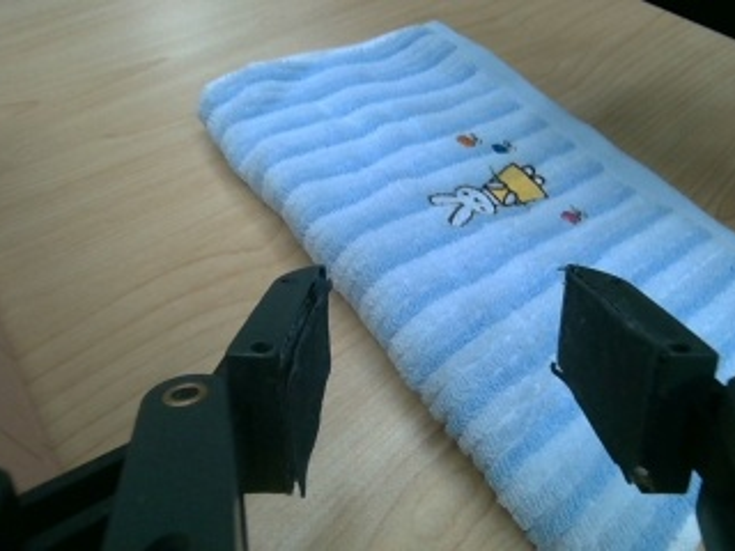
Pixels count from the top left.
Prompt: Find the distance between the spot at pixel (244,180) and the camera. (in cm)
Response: Roughly 23.2 cm

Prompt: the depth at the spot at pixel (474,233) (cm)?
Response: Roughly 19.0 cm

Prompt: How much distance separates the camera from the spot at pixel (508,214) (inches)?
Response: Roughly 7.9 in

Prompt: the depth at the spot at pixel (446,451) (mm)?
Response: Roughly 157 mm

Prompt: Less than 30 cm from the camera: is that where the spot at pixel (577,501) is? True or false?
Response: True

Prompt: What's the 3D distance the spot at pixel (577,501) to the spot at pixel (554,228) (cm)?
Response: Roughly 10.5 cm

